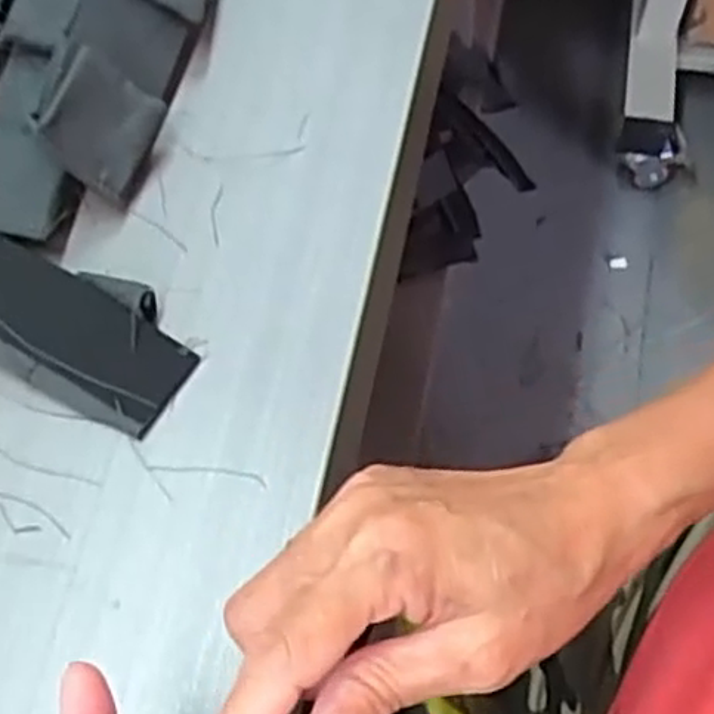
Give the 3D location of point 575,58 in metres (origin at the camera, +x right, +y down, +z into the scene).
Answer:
(0.334, -0.449, 1.526)

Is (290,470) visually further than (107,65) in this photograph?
No

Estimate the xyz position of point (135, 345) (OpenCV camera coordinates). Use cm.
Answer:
(-8.8, -0.4, 39.2)

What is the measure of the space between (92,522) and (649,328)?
96.0 cm

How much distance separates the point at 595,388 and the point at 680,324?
0.469 ft

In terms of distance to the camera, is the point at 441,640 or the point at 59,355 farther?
the point at 59,355

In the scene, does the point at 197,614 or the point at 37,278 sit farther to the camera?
the point at 37,278

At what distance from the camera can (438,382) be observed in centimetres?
118.2

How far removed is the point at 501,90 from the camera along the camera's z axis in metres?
1.147

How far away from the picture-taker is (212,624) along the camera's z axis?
35.2 centimetres

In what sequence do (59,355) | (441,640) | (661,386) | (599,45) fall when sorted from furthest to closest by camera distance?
(599,45), (661,386), (59,355), (441,640)

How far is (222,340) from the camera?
408mm

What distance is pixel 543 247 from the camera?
1267mm

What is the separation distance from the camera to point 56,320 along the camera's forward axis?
0.400m

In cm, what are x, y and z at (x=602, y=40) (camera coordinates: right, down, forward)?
(37.5, -47.6, 152.9)

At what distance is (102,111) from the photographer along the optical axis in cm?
42.9

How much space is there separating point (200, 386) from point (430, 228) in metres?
0.663

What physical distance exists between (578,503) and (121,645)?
0.175m

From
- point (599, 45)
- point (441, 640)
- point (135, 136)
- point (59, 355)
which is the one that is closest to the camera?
point (441, 640)

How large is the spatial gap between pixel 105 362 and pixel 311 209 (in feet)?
0.379

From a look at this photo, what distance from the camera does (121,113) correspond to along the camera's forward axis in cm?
43.6

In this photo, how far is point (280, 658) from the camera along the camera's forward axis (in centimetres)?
24.7

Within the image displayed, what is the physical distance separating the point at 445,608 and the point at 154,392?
17.3 centimetres
